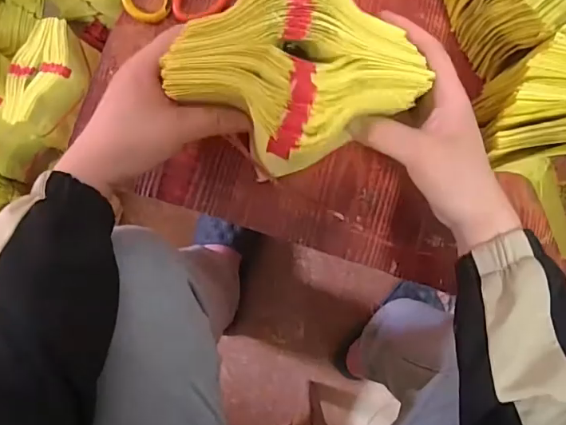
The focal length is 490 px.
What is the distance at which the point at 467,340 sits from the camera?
0.321m

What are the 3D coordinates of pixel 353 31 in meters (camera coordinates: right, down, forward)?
(0.052, -0.133, 0.338)

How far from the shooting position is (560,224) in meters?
0.445

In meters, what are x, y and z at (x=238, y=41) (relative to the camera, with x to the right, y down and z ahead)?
(-0.030, -0.122, 0.333)

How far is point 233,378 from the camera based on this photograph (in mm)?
886

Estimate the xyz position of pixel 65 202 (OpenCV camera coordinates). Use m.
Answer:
(-0.151, -0.010, 0.319)

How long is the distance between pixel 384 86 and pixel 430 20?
20.7 centimetres

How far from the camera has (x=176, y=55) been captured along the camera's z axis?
33.0cm

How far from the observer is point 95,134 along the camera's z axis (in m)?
0.343

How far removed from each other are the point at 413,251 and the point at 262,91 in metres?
0.219

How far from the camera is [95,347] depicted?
324mm

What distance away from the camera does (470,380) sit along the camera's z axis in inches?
12.39

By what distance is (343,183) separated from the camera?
0.460 meters

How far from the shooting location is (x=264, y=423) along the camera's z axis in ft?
2.875
